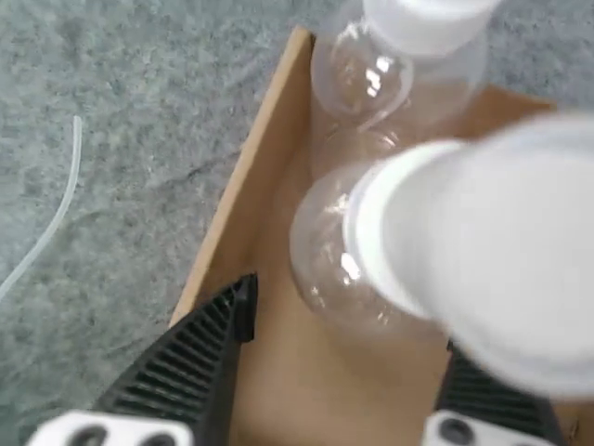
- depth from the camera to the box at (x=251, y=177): 138 millimeters
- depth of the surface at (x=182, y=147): 189 millimeters
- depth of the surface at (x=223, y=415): 90 millimeters
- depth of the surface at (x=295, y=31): 143 millimeters
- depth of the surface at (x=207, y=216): 181 millimeters
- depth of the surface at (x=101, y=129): 190 millimeters
